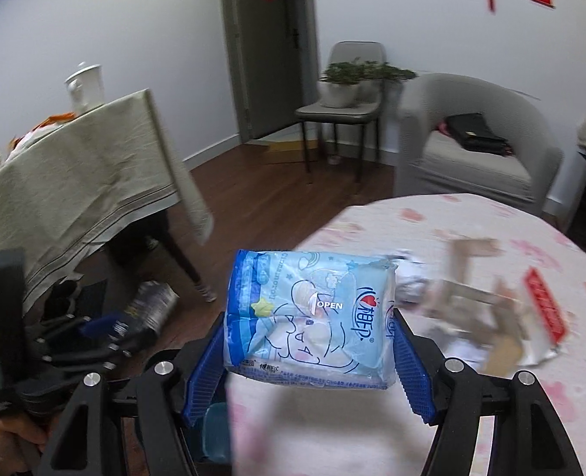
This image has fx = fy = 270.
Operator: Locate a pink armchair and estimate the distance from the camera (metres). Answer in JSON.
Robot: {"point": null, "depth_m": null}
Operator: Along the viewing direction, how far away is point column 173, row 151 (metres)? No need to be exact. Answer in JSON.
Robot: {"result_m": 0.56}
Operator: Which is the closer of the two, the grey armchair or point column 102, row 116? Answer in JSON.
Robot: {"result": "point column 102, row 116"}
